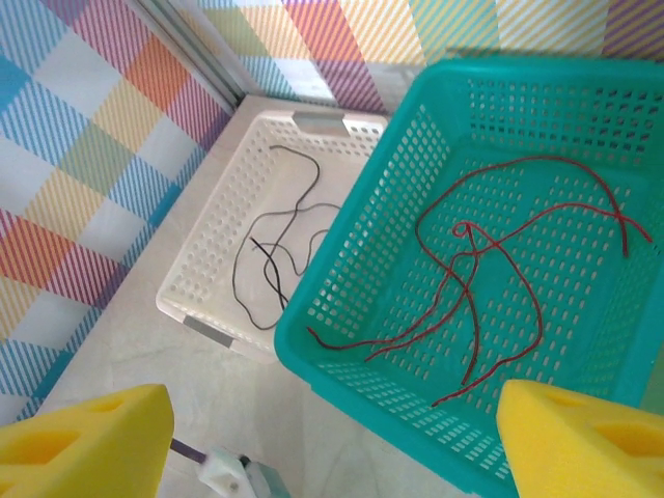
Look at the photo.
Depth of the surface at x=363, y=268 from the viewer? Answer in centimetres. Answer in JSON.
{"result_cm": 42.3}
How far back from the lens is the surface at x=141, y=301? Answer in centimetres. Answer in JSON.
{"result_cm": 63.3}
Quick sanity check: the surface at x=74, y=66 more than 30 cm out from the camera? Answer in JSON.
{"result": true}
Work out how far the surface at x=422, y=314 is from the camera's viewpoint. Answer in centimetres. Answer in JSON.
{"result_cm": 42.3}
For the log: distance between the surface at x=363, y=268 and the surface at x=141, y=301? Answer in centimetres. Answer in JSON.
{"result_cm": 39.3}
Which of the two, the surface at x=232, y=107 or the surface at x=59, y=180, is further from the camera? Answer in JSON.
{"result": "surface at x=232, y=107"}
